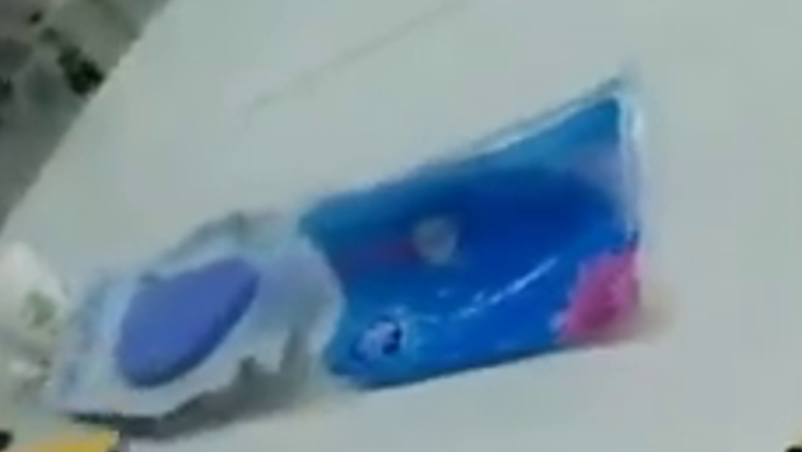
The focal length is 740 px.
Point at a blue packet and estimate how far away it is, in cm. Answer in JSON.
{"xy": [488, 257], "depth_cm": 25.7}
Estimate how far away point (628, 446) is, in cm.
18.0
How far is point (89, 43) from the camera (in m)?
4.38
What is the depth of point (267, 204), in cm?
41.2
